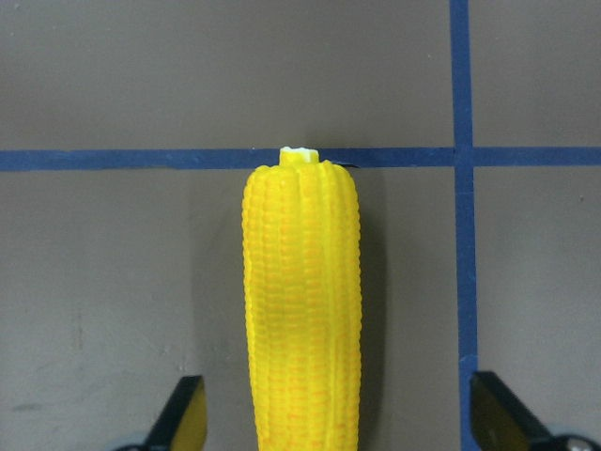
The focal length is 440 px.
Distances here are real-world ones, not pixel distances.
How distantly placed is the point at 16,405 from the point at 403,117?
0.767 feet

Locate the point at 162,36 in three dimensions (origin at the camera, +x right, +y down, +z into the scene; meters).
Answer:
(-0.067, -0.092, 0.210)

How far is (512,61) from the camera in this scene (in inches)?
8.57

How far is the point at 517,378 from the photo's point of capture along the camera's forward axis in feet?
0.729

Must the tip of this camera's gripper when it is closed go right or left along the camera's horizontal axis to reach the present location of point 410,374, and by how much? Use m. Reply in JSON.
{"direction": "right", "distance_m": 0.043}

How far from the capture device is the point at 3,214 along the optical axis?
206 millimetres

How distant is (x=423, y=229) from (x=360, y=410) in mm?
95

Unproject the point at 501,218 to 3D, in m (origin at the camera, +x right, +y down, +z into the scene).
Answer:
(0.101, -0.004, 0.220)

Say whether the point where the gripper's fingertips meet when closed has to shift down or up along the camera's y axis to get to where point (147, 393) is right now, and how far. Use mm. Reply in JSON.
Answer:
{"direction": "down", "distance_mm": 23}

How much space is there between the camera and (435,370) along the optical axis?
219 millimetres

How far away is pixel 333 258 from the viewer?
0.557 feet

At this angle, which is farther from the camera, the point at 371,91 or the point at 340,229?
the point at 371,91

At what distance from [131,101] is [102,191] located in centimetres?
4.5

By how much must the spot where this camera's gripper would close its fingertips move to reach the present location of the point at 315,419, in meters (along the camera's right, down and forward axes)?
(-0.007, 0.017, 0.010)

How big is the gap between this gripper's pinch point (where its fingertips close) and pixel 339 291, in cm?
3.4

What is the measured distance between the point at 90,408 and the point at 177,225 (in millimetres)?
97

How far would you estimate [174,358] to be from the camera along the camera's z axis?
21.2cm

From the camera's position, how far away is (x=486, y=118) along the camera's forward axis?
0.718 ft

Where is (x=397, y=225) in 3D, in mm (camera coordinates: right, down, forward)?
(48, -1, 217)

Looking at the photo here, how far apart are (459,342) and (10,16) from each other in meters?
0.270

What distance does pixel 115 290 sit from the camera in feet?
0.688

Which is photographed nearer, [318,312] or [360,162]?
[318,312]

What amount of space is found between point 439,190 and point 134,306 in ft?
0.524

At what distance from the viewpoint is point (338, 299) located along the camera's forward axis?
0.171 metres

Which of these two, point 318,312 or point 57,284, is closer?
point 318,312
